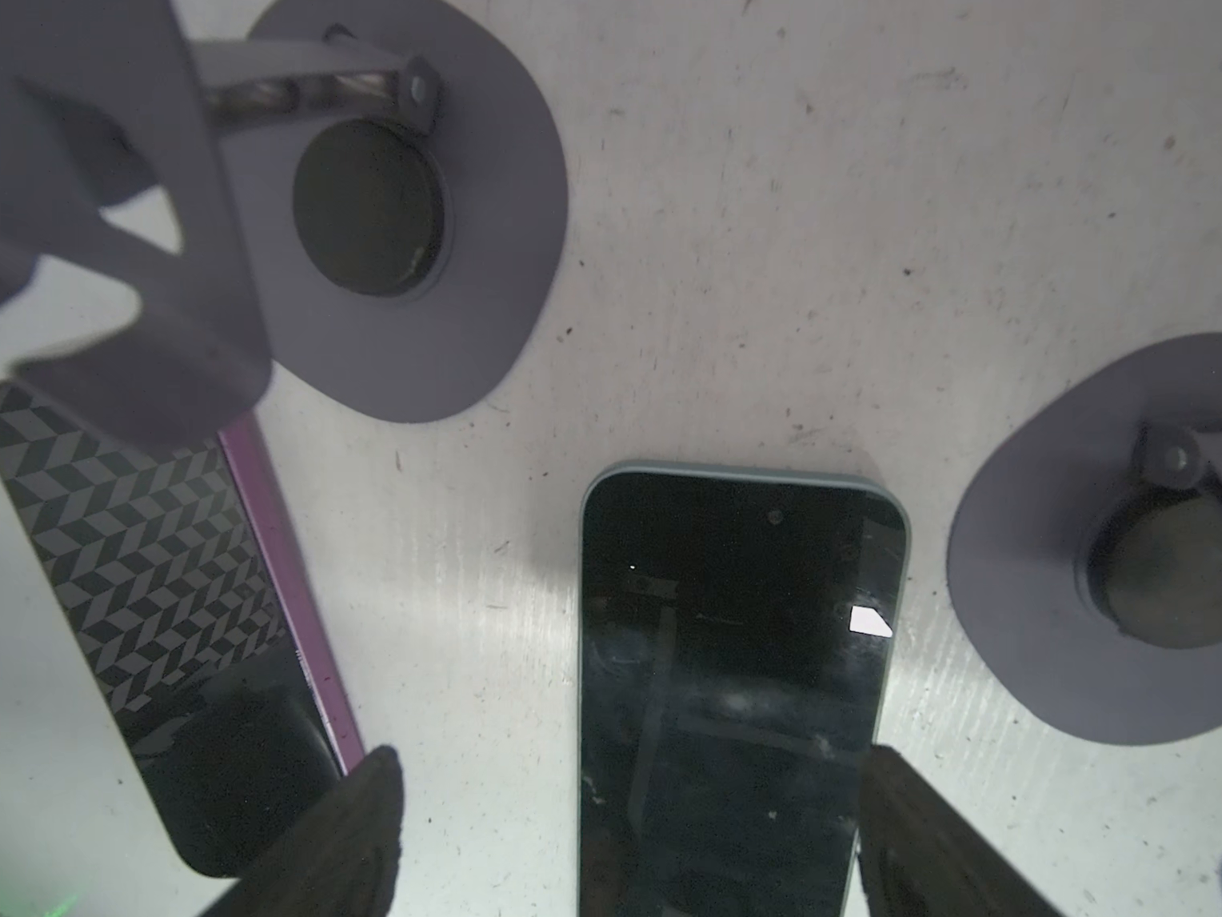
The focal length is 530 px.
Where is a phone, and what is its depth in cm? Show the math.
Location: (742, 572)
Edges: (580, 696), (879, 700)
Size in the image = sqrt((879 - 580)^2 + (700 - 696)^2) = 299 px
Real size ≈ 7.3 cm
Distance from the camera = focal length * real size / size in the image = 530 * 7.3 / 299 = 12.9 cm
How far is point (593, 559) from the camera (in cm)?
13.1
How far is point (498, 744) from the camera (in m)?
0.152
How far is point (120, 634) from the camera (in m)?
0.149
